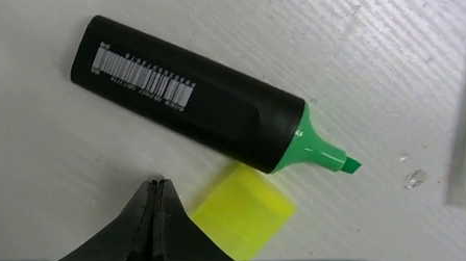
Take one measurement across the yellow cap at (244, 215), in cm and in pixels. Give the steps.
Real span ≈ 2.9 cm
Opposite edges: (214, 188), (270, 238)
Span in the image = √((270 - 214)² + (238 - 188)²) = 75 px
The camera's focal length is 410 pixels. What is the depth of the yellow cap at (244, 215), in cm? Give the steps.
Distance = focal length × real span / span in the image = 410 × 2.9 / 75 = 15.9 cm
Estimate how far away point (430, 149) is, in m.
0.15
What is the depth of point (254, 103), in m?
0.13
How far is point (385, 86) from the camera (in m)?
0.14
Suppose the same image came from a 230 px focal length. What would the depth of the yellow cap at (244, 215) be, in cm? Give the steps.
Distance = focal length × real span / span in the image = 230 × 2.9 / 75 = 8.9 cm
